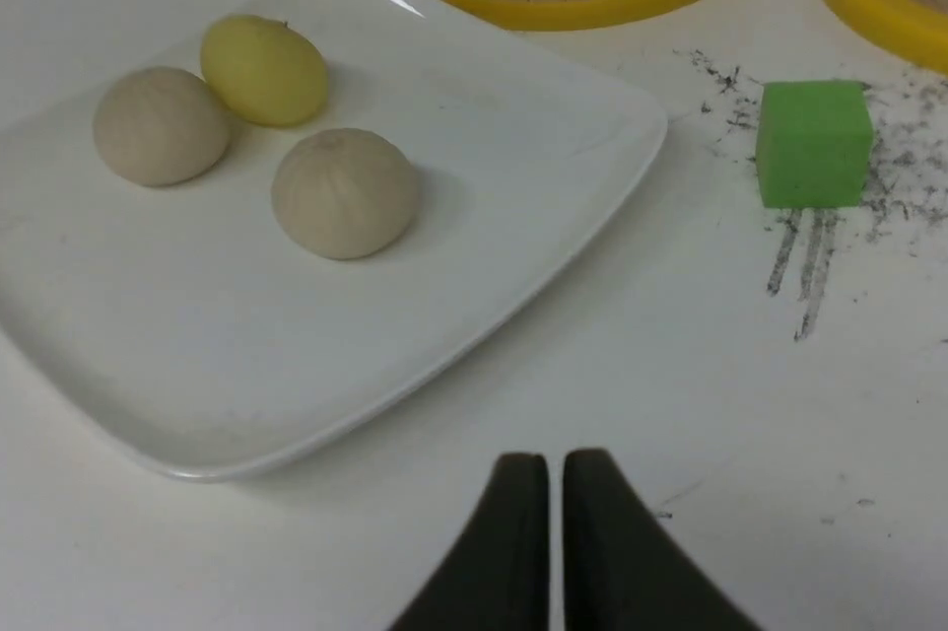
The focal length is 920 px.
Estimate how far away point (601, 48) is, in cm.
43.9
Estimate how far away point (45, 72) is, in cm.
45.7
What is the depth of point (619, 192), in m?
0.334
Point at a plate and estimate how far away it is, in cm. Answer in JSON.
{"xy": [225, 345], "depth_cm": 31.8}
